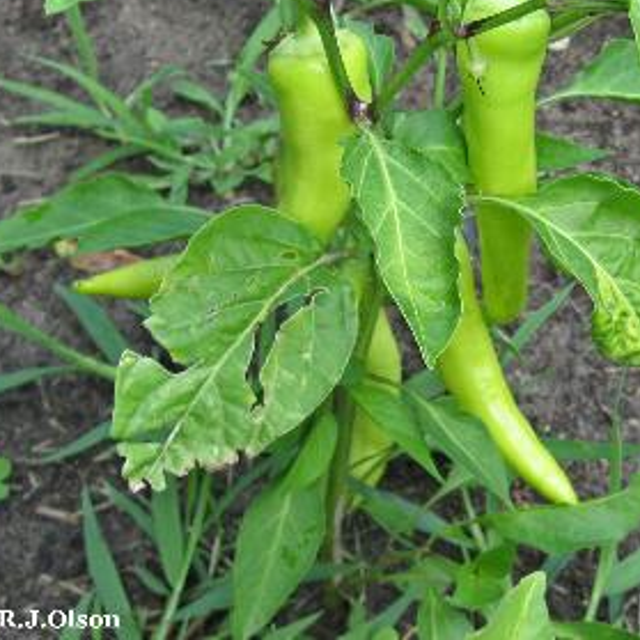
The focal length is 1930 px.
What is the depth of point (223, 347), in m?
0.719
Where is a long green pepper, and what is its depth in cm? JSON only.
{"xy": [503, 138], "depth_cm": 74.5}
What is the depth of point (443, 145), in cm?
76.5
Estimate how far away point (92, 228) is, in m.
0.816
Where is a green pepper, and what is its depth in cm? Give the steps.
Pixel: (329, 191)
Edges: (301, 30), (375, 480)
Apparent size = √((375 − 301)² + (480 − 30)²) = 456 px
Actual size ≈ 17.9 cm
Depth = focal length × actual size ÷ apparent size = 1930 × 17.9 ÷ 456 = 75.8 cm
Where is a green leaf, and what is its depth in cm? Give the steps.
Pixel: (216, 342)
Edges: (134, 485), (290, 221)
Apparent size = √((290 − 134)² + (485 − 221)²) = 307 px
Actual size ≈ 11.4 cm
Depth = focal length × actual size ÷ apparent size = 1930 × 11.4 ÷ 307 = 71.7 cm
